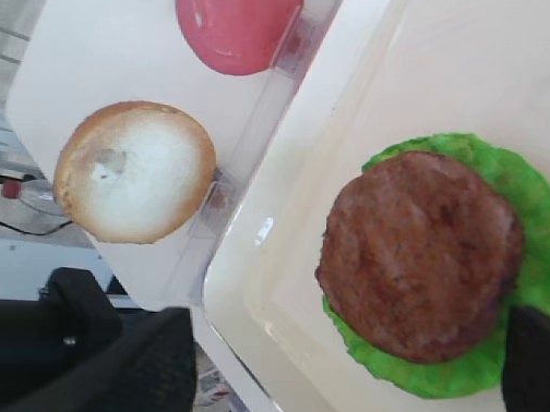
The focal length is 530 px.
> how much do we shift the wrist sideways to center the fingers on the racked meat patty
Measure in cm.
About 3 cm right.
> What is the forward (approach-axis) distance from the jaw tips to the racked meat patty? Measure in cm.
Roughly 9 cm ahead of the tips.
